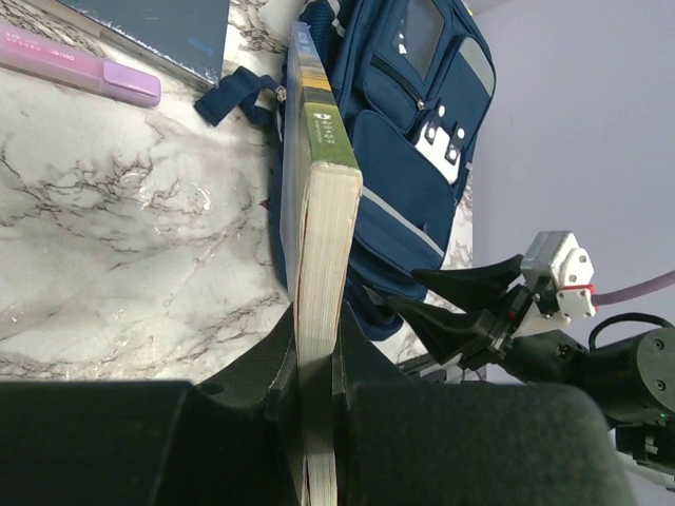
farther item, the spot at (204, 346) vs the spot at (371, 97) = spot at (371, 97)
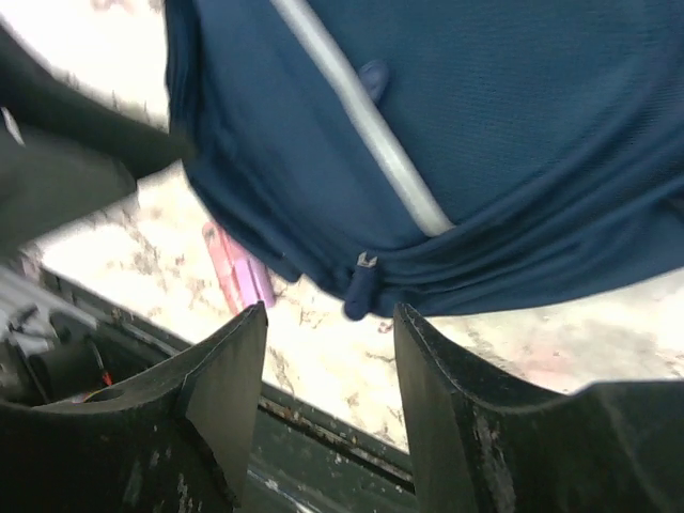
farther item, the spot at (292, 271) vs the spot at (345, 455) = spot at (345, 455)
